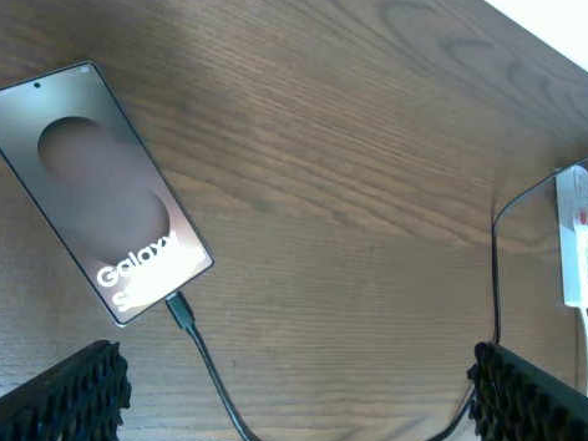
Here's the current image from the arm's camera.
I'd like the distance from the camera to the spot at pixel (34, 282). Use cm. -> 25.1cm
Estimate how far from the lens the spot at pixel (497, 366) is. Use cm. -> 8.7cm
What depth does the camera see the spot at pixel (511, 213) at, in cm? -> 53.0cm
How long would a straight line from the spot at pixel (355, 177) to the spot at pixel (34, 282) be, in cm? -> 27.5cm
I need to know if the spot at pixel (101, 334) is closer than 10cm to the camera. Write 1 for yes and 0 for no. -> 0
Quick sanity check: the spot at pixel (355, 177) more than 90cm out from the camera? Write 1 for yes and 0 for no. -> 0
